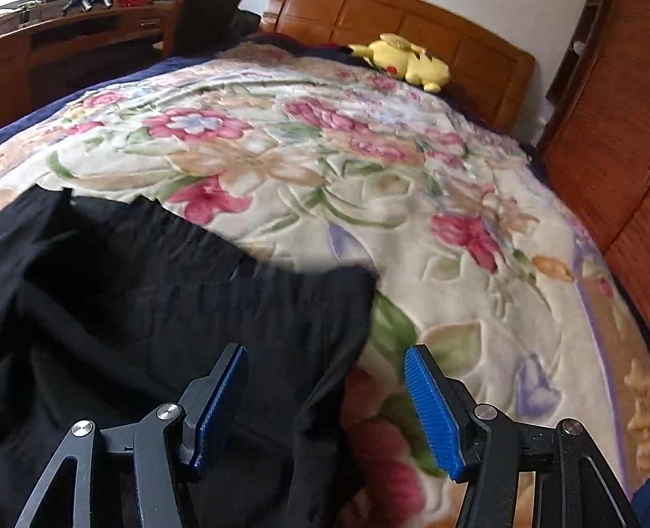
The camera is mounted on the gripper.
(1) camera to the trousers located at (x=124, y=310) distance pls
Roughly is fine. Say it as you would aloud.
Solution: twenty-one centimetres
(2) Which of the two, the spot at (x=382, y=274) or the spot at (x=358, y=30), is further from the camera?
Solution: the spot at (x=358, y=30)
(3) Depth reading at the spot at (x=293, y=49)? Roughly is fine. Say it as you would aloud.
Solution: one hundred nineteen centimetres
